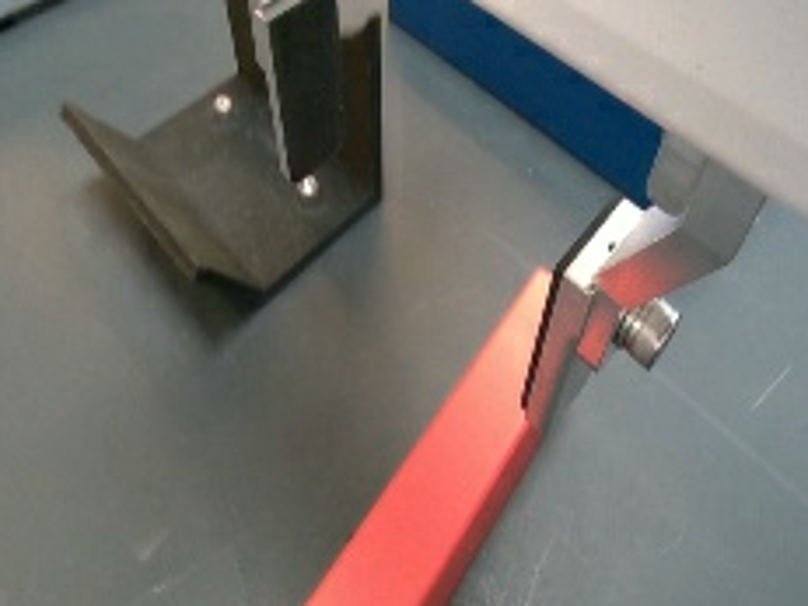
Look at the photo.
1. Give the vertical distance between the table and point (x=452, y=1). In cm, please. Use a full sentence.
Point (x=452, y=1) is 3.0 centimeters above the table.
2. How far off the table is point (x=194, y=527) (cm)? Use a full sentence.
Relative to the table, the height of point (x=194, y=527) is 0.0 centimeters.
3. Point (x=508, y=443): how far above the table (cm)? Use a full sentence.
Measured up from the table, point (x=508, y=443) is at 4.0 centimeters.
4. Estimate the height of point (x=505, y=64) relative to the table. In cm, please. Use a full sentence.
Relative to the table, the height of point (x=505, y=64) is 1.8 centimeters.
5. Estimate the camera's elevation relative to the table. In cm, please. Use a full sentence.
The camera is 19.1 centimeters above the table.
